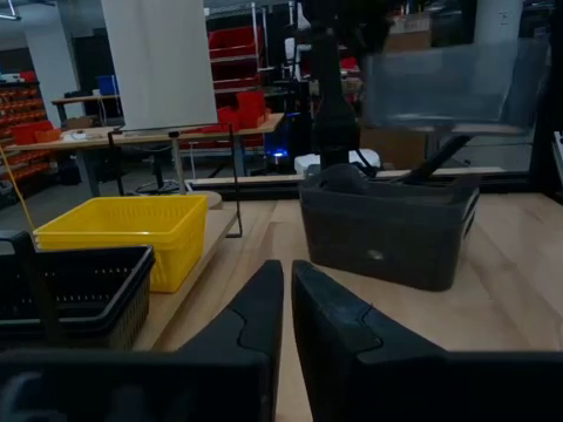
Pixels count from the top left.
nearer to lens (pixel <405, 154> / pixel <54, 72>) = pixel <405, 154>
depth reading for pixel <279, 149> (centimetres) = 317
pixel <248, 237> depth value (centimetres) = 61
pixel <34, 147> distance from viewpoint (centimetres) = 241
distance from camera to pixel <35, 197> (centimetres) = 363
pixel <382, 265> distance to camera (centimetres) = 47
